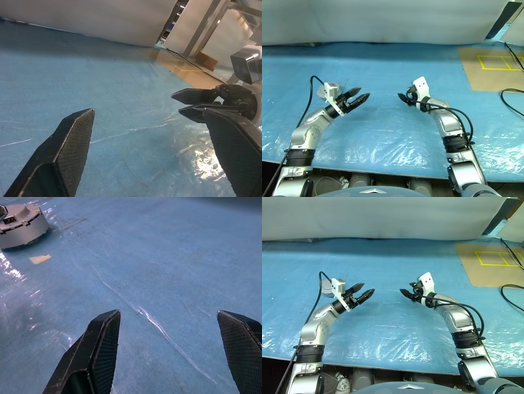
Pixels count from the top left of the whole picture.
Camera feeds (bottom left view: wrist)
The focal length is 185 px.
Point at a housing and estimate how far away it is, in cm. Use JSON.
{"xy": [21, 231], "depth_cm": 29.3}
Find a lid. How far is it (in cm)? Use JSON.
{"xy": [18, 213], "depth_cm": 29.3}
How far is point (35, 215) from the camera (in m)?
0.30
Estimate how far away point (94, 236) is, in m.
0.30
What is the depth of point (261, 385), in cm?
6.4
